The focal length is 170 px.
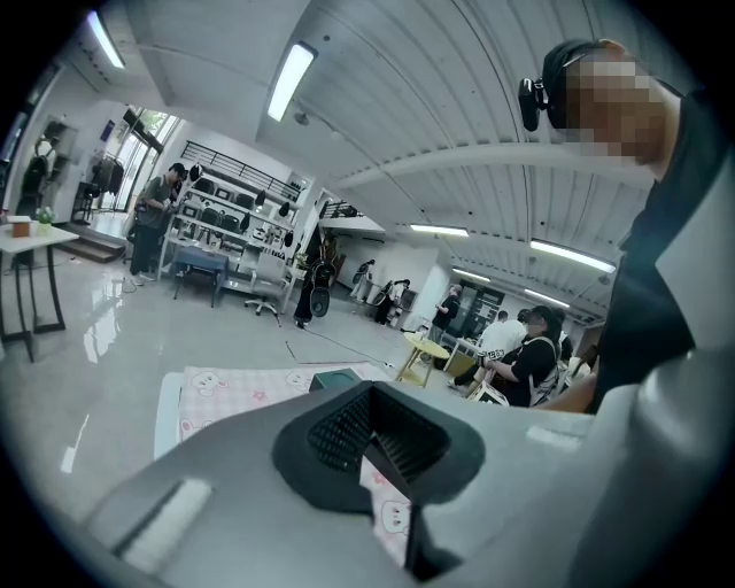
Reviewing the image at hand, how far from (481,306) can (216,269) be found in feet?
19.522

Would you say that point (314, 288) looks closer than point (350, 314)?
Yes

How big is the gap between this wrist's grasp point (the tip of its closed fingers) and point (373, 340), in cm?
333.2

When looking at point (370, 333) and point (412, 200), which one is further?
point (370, 333)

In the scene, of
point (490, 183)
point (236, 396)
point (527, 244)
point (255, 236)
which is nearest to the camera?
point (236, 396)

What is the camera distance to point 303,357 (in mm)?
1882

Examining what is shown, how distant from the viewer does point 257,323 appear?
2087 mm

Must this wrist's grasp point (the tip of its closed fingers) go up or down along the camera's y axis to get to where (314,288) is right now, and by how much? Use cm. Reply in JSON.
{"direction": "up", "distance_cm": 15.0}

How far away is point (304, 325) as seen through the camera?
2.670 metres

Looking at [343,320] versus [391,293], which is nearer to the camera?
[343,320]

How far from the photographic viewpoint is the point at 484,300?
455.4 cm

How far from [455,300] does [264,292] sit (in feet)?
9.791

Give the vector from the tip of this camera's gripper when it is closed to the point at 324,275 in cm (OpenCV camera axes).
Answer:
(-63.5, -35.0, 236.4)

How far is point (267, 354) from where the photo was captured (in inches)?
64.46

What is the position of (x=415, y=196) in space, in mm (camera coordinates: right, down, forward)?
(836, -1745, 2791)

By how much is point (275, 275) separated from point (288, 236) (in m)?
0.675

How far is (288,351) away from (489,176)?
3.098 meters

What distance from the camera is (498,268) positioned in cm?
386.0

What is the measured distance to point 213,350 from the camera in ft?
4.146

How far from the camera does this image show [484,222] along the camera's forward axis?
8.131 feet

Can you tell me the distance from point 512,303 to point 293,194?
9.496 metres

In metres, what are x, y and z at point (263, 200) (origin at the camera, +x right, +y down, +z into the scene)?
(-1.558, -1.428, 2.200)

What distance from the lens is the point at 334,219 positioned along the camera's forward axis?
234.28 inches

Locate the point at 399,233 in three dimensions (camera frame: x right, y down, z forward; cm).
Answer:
(84.1, -166.5, 450.5)

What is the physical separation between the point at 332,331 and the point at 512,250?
139.55 inches

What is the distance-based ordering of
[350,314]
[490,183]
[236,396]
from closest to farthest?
1. [236,396]
2. [490,183]
3. [350,314]

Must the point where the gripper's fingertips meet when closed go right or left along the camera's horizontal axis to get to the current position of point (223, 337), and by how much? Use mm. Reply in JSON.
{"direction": "left", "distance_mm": 1519}
